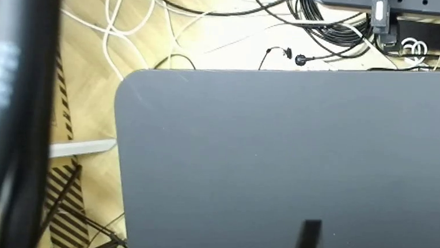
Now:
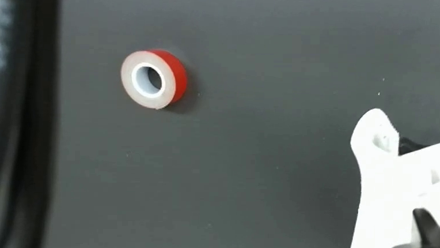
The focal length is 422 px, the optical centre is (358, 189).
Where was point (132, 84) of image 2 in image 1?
out of view
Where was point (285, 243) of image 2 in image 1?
out of view
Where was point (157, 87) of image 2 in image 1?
out of view
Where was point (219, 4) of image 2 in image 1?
out of view
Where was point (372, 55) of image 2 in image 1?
out of view
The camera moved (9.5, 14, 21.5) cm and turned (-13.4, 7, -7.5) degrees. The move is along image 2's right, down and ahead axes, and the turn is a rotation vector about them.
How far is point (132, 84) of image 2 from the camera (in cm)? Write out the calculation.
In image 1: out of view, so can't triangulate
Estimated depth ≈ 39.2 cm
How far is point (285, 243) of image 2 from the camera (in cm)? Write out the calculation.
In image 1: out of view, so can't triangulate
Estimated depth ≈ 48.9 cm
